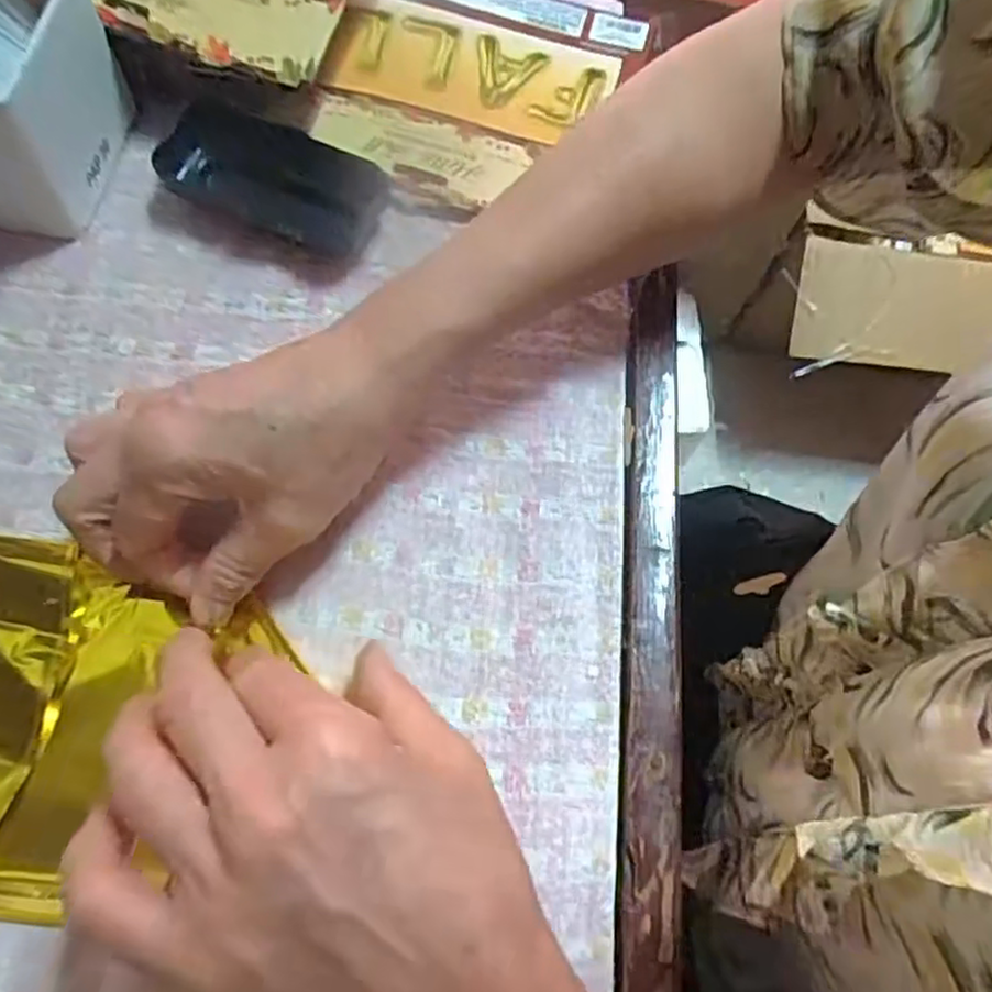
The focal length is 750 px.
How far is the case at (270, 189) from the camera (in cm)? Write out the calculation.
Endpoints: (169, 134), (378, 223)
Physical size ≈ 11.3 cm
Size in the image = √((378 − 169)² + (223 − 134)²) = 227 px
Distance = focal length × physical size ÷ size in the image = 750 × 11.3 ÷ 227 = 37.3 cm
